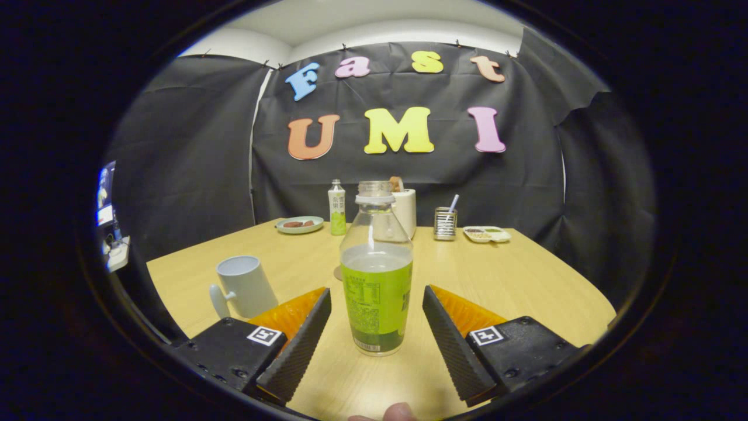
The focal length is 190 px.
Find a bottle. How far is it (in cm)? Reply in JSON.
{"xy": [375, 246], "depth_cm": 14.0}
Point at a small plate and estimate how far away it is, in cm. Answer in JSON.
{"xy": [302, 230], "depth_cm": 67.8}
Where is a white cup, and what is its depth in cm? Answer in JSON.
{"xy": [250, 296], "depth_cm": 19.3}
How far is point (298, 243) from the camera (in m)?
0.582
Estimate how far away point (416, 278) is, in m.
0.360
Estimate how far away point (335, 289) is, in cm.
31.8
